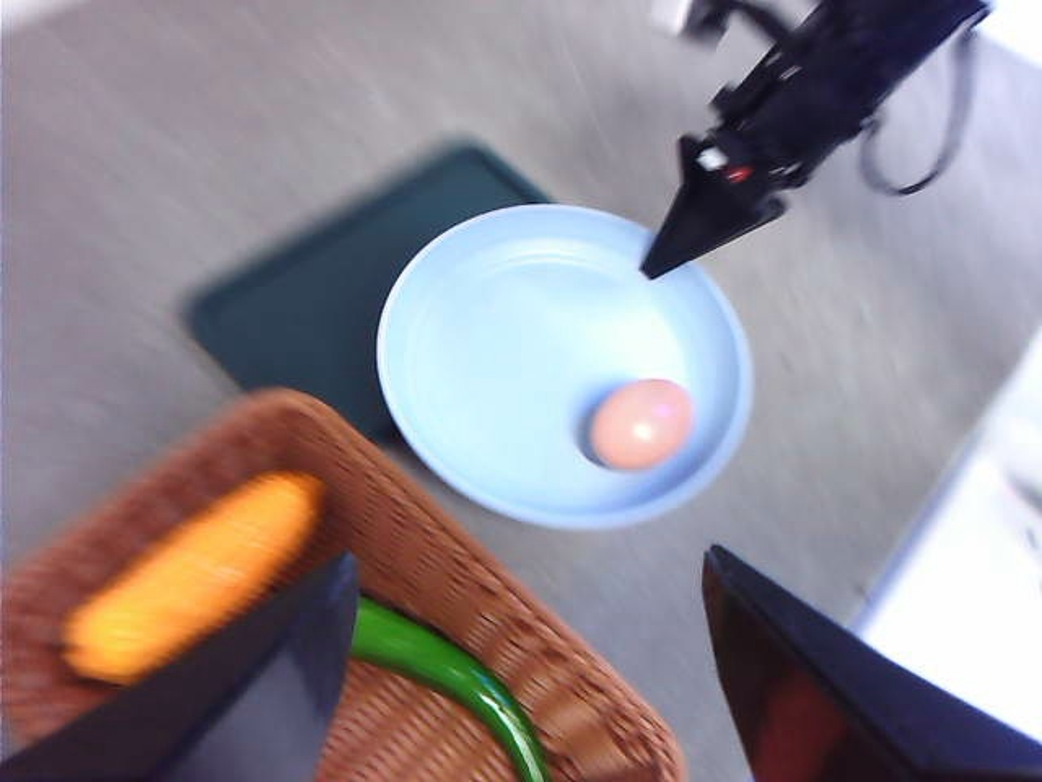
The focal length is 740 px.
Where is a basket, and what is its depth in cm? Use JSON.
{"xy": [474, 605], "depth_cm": 38.0}
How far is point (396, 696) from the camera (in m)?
0.387
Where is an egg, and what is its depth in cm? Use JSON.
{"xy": [639, 421], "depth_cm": 43.2}
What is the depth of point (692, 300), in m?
0.478
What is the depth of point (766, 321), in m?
0.559
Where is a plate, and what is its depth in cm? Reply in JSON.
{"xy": [490, 342], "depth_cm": 46.3}
